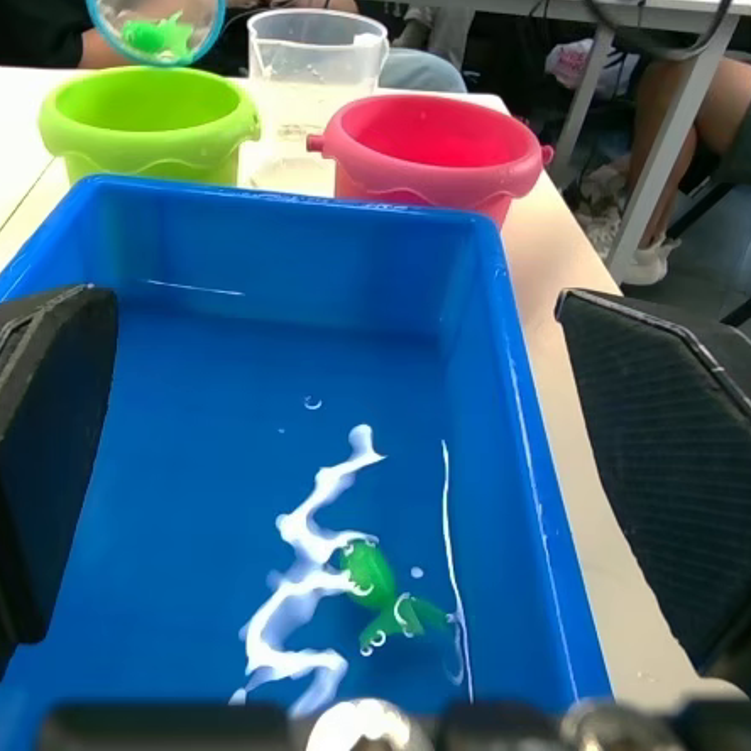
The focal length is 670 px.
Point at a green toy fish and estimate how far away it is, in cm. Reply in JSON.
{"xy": [406, 616], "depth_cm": 20.6}
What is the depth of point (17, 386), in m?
0.06
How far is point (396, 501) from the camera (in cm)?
24.9
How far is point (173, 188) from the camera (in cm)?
30.8
